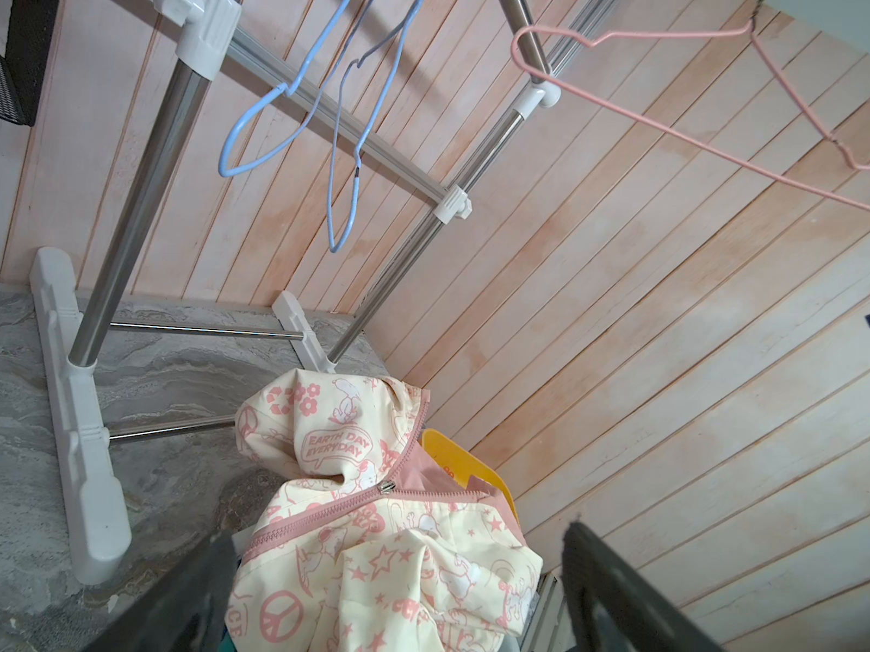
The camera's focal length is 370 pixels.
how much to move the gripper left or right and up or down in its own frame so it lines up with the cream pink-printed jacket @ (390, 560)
0.5 centimeters left, 16.3 centimeters down

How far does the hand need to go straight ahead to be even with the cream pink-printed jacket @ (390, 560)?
10.1 centimeters

